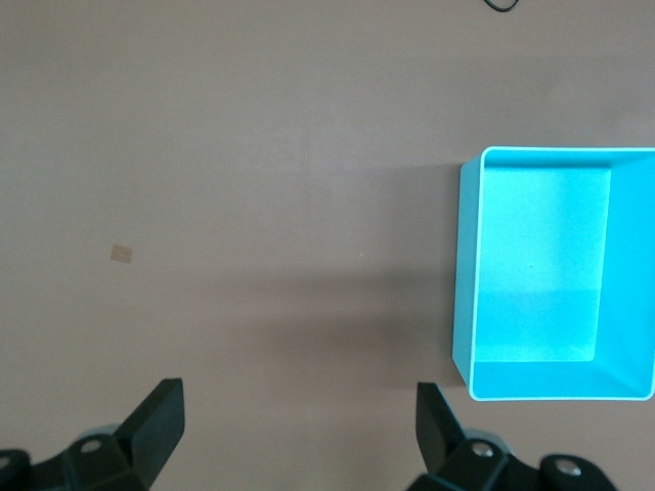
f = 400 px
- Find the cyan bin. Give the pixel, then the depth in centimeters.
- [466, 307], 53.1cm
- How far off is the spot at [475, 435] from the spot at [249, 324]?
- approx. 39.0cm
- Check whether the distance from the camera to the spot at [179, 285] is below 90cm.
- yes
